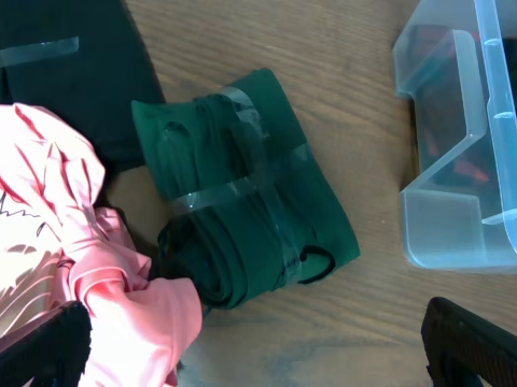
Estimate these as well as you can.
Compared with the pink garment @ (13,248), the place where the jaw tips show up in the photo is lower.
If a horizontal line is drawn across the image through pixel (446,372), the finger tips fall above it.
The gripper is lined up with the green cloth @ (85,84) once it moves 0.125 meters left and 0.031 meters up.
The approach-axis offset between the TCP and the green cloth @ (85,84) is 0.205 meters.
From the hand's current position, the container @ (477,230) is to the right.
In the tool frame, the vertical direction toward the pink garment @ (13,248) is down.
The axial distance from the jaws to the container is 0.106 meters.
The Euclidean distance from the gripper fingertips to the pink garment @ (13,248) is 0.196 meters.
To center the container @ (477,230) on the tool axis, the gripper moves 0.137 meters right and 0.038 meters down.
